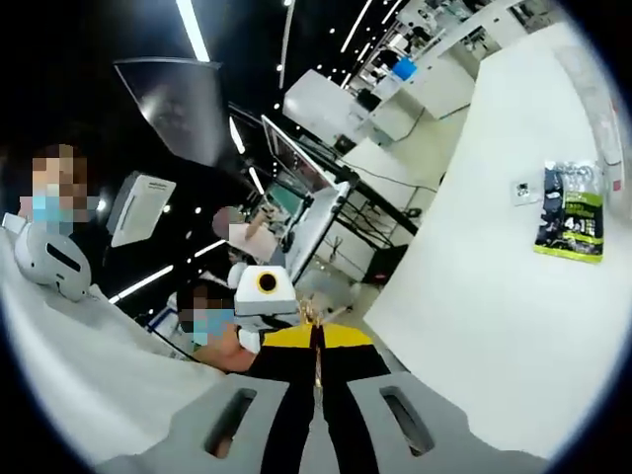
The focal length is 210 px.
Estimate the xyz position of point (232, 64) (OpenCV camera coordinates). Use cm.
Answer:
(-120.5, -238.4, 205.6)

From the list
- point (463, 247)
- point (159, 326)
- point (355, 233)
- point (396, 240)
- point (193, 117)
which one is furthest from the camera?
point (159, 326)

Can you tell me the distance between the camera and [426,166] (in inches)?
79.95

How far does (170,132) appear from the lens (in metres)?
0.532

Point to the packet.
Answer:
(571,222)

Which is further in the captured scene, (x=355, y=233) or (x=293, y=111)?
(x=293, y=111)

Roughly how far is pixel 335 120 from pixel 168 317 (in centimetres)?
583.0

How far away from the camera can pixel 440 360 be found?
20.4 centimetres

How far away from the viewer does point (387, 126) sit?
3.179 metres

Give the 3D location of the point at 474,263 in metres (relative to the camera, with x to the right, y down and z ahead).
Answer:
(0.238, 0.046, 0.250)

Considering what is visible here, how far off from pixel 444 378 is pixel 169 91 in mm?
738

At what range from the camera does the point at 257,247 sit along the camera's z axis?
2044 millimetres

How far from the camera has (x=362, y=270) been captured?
73.27 inches

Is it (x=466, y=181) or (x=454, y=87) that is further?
(x=454, y=87)

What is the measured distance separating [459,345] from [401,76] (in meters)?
3.129

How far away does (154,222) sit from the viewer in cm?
228.0

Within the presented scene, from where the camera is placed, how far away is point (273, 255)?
2.109m

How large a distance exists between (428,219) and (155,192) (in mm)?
2745
